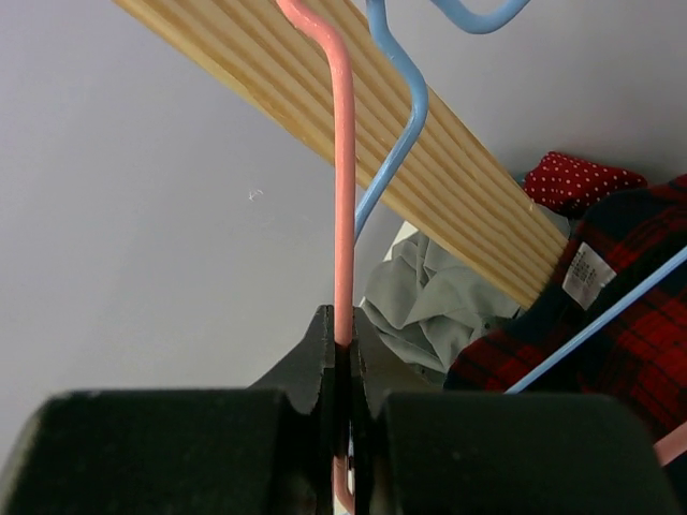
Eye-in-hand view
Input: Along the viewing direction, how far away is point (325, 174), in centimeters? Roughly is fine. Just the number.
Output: 76
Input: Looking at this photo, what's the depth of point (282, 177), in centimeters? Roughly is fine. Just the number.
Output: 71
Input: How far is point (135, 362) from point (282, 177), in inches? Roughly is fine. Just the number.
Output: 15
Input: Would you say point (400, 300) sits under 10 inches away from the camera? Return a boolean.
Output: false
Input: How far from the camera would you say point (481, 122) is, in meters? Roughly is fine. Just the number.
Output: 0.54
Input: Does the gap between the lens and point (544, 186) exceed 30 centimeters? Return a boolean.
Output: true
